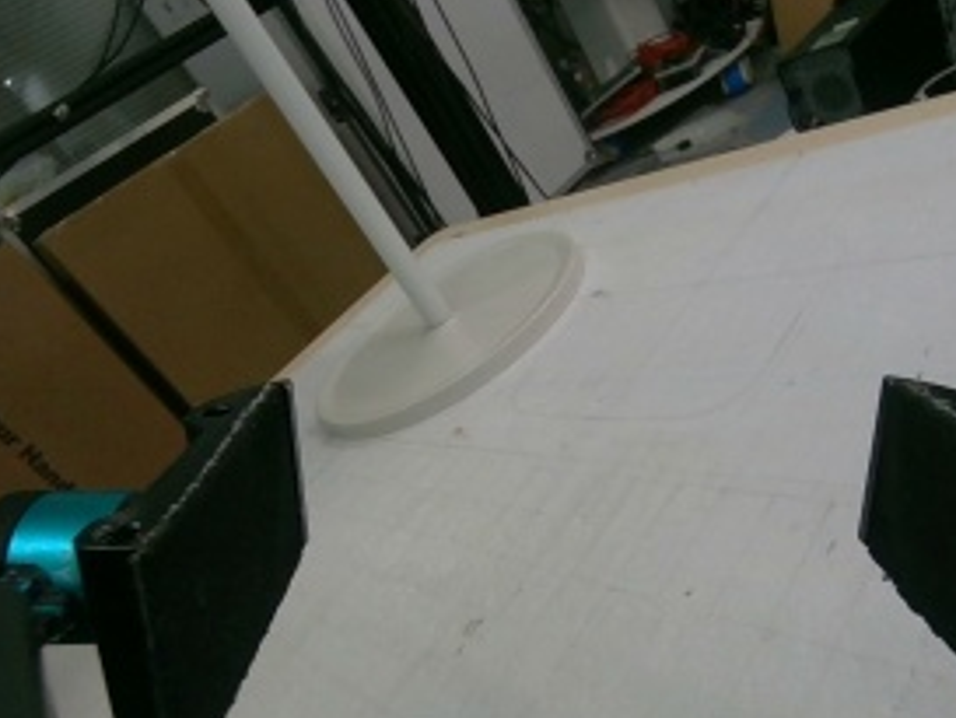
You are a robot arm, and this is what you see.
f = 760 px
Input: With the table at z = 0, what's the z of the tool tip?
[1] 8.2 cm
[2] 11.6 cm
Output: 2
